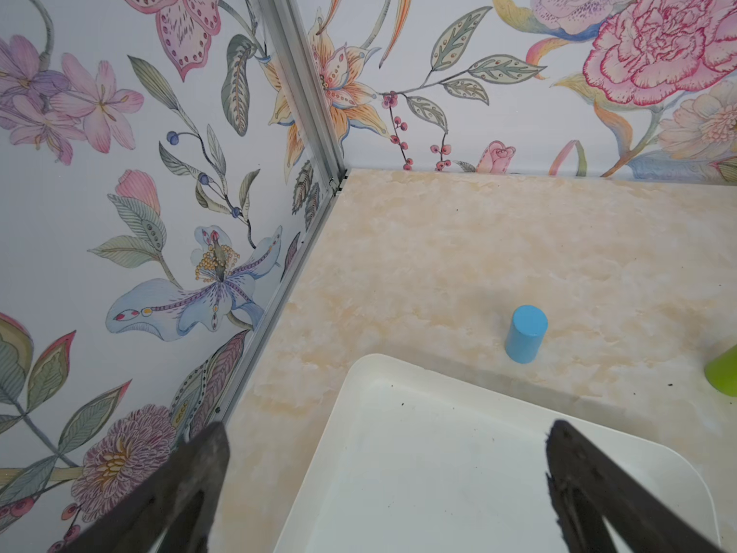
Sideways adjustment for the small blue cylinder at (526, 334)? -> right: 0.119 m
what depth is the small blue cylinder at (526, 334) at -> around 0.282 m
